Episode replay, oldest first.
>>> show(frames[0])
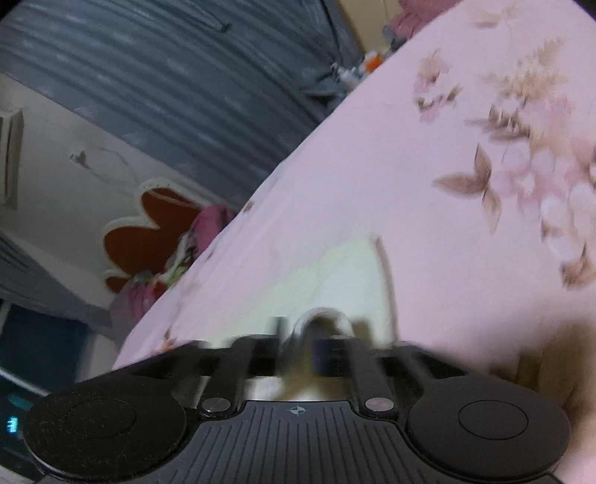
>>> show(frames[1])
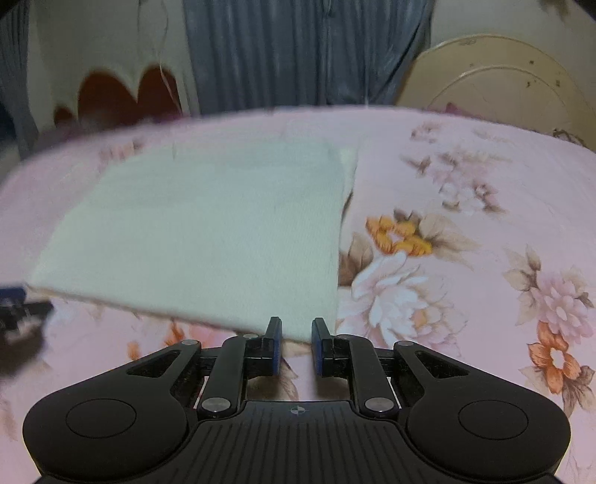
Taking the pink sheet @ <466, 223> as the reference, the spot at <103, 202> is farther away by 7 centimeters.
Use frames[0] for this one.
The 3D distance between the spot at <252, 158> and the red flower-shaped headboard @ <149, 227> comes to 88 centimeters.
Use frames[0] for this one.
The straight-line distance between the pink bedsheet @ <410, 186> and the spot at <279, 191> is 18 centimeters.
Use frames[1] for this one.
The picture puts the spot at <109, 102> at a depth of 140 centimeters.
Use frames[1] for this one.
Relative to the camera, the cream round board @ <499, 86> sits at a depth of 108 centimeters.
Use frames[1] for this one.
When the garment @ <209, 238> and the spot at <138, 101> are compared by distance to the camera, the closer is the garment @ <209, 238>.
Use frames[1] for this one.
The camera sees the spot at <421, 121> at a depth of 45 centimeters.
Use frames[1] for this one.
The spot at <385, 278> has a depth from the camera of 21 centimeters.
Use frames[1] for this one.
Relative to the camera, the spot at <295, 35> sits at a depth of 112 centimeters.
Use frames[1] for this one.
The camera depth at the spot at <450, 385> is 6 centimeters.
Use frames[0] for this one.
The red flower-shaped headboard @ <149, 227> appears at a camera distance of 170 centimeters.
